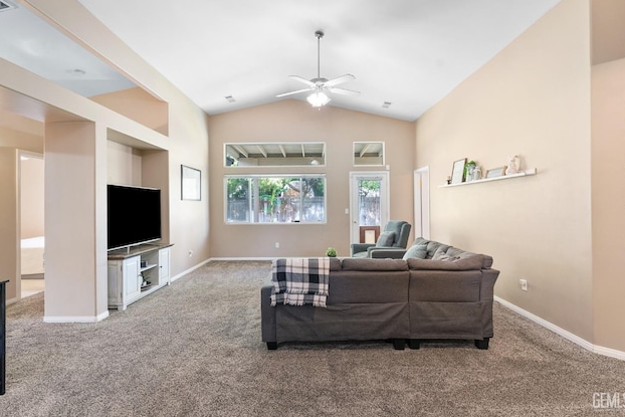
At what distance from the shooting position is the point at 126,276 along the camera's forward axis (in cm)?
375

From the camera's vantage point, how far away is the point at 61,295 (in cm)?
334

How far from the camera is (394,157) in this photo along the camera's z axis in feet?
22.6

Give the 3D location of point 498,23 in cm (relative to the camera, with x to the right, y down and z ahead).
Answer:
(198, -196, 322)

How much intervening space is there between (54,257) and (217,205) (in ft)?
12.0

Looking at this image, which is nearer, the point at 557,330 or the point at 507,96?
the point at 557,330

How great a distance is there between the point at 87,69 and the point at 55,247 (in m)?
2.28

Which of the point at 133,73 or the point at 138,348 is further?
the point at 133,73

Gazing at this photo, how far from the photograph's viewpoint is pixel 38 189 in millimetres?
6513

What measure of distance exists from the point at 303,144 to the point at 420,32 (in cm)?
369

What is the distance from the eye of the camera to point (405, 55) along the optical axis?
409 cm

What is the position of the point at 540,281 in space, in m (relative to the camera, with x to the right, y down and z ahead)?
(2.37, 0.76, 3.17)

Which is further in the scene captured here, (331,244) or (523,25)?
(331,244)

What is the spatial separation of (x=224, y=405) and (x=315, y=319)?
3.11ft

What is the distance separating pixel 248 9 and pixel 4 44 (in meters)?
2.64

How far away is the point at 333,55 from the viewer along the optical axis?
441cm

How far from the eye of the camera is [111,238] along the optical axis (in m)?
3.71

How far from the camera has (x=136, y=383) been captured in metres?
2.16

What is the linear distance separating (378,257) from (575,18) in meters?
3.21

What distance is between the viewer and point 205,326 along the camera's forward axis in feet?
10.5

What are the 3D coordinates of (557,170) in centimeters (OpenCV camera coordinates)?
(234, -37, 291)

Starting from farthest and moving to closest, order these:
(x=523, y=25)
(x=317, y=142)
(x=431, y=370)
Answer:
(x=317, y=142)
(x=523, y=25)
(x=431, y=370)

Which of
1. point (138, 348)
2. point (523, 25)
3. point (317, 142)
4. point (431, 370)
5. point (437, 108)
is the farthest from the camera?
point (317, 142)
